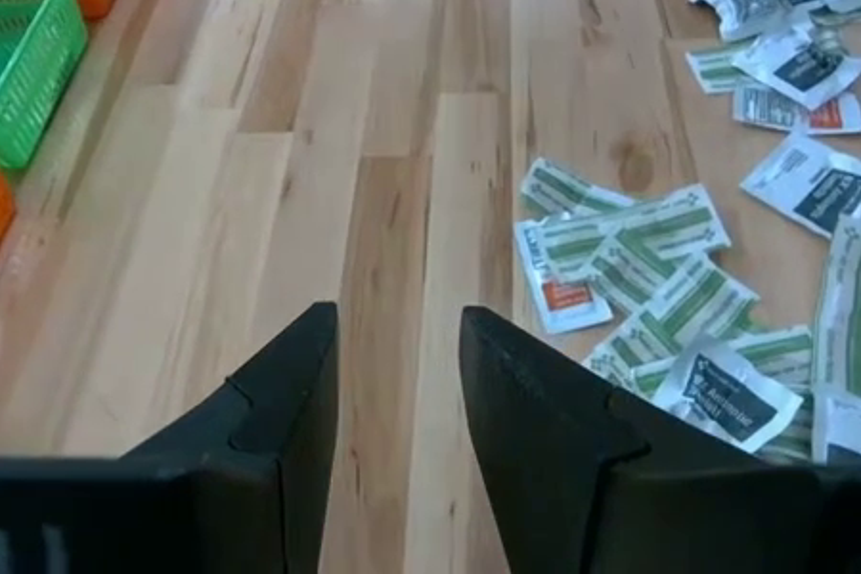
Someone directly in front of the camera, looking back at it, wants to face the small white packet @ (821, 188). Should they turn right or left?
left
Is 'go left' good advice for getting the gripper to the small white packet @ (821, 188), judging by the camera view?
no
